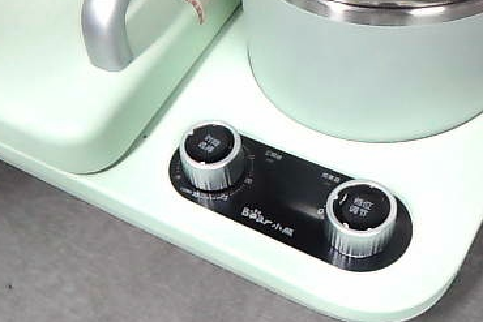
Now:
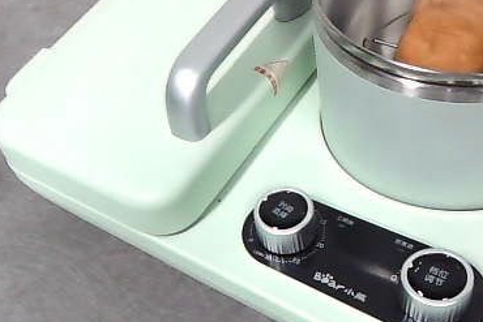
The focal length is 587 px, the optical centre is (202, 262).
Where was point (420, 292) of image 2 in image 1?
[346, 224]
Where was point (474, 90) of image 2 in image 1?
[399, 12]
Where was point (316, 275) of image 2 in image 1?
[244, 211]
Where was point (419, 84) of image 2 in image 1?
[345, 6]
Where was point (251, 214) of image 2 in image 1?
[177, 150]
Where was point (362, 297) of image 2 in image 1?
[289, 232]
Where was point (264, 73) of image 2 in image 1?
out of view
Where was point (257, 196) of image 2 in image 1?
[183, 130]
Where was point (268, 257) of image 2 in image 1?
[195, 194]
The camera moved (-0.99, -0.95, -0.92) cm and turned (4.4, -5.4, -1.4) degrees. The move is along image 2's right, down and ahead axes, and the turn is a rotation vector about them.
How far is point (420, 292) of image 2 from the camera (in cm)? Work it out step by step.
In image 1: (346, 224)
Lens distortion: small
With the camera's turn undone = (346, 224) rotated by (-4.4, 5.4, 1.4) degrees = (406, 273)
Disparity in y = 273 - 292 = -19 px
Pixels from centre = 273 - 262 = 11 px
Depth = (focal length × move down - pixels from centre × move ahead) / disparity = (587 × (-0.95) - 11 × (-0.92)) / (-19) = (-557.65 - (-10.12)) / (-19) = -547.53 / (-19) = 28.8 cm
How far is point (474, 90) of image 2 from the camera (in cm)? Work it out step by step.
In image 1: (399, 12)
Lens distortion: small
With the camera's turn undone = (399, 12) rotated by (-4.4, 5.4, 1.4) degrees = (462, 61)
Disparity in y = 61 - 90 = -29 px
Pixels from centre = 61 - 262 = -201 px
Depth = (focal length × move down - pixels from centre × move ahead) / disparity = (587 × (-0.95) - (-201) × (-0.92)) / (-29) = (-557.65 - 184.92) / (-29) = -742.57 / (-29) = 25.6 cm
